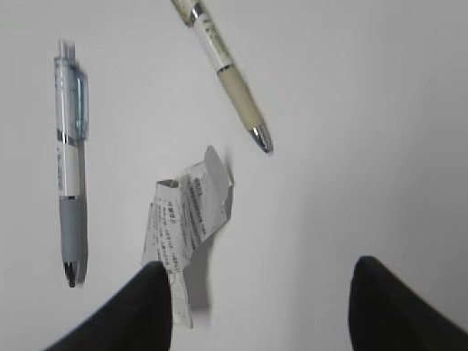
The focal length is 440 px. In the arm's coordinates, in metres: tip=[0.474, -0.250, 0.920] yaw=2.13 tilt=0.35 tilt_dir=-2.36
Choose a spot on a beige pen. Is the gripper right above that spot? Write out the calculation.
Beige pen: at (194, 14)
Where the gripper would land: (275, 222)
Error right in the picture: about -0.046 m
Error up in the picture: about 0.120 m
Picture right, in the arm's axes = (cos(yaw), sin(yaw)) = (cos(2.13), sin(2.13)) = (-0.531, 0.848)
Picture up, in the arm's axes = (-sin(yaw), cos(yaw)) = (-0.848, -0.531)
Move = error right * picture right + error up * picture up = -0.046 * (-0.531, 0.848) + 0.120 * (-0.848, -0.531) = (-0.077, -0.103) m
New position = tip + move = (0.474, -0.250) + (-0.077, -0.103) = (0.397, -0.353) m
Length of the move = sqrt((-0.077)^2 + (-0.103)^2) = 0.129 m
Lined up (within 0.02 m)? 0.129 >= 0.02, so no
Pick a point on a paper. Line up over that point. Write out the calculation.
Paper: at (188, 205)
Where the gripper would land: (275, 222)
Error right in the picture: about -0.045 m
Error up in the picture: about 0.013 m
Picture right, in the arm's axes = (cos(yaw), sin(yaw)) = (cos(2.13), sin(2.13)) = (-0.531, 0.848)
Picture up, in the arm's axes = (-sin(yaw), cos(yaw)) = (-0.848, -0.531)
Move = error right * picture right + error up * picture up = -0.045 * (-0.531, 0.848) + 0.013 * (-0.848, -0.531) = (0.013, -0.045) m
New position = tip + move = (0.474, -0.250) + (0.013, -0.045) = (0.487, -0.295) m
Length of the move = sqrt(0.013^2 + (-0.045)^2) = 0.047 m
Lined up before the move (within 0.02 m)? 0.047 >= 0.02, so no
